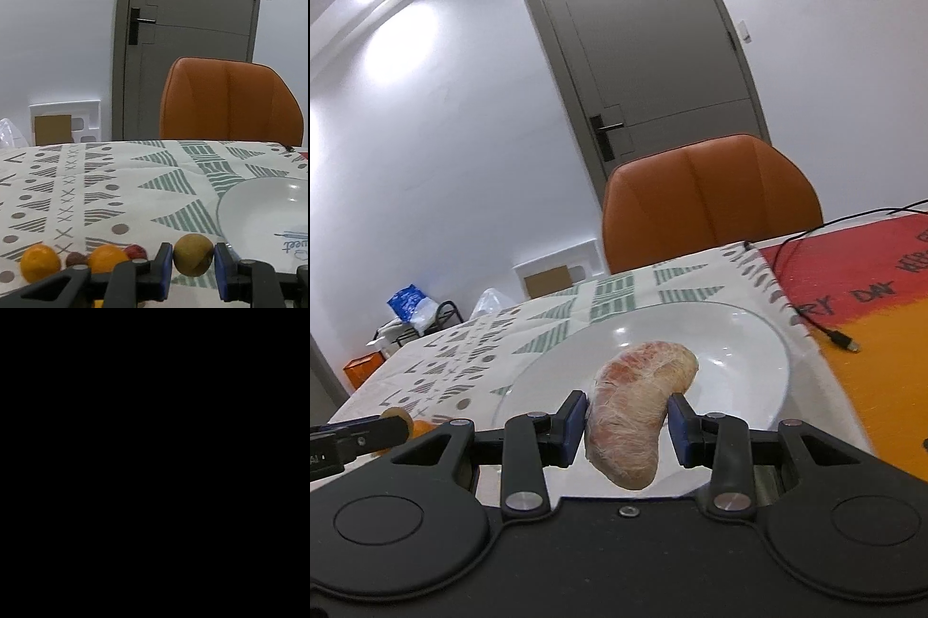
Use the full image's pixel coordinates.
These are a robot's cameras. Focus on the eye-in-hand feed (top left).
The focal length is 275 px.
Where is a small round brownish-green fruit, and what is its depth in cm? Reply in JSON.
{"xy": [193, 260], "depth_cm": 13.8}
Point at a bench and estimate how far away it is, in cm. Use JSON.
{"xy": [109, 192], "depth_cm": 35.7}
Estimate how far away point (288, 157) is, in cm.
51.7
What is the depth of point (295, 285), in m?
0.091
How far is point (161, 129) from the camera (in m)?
0.692
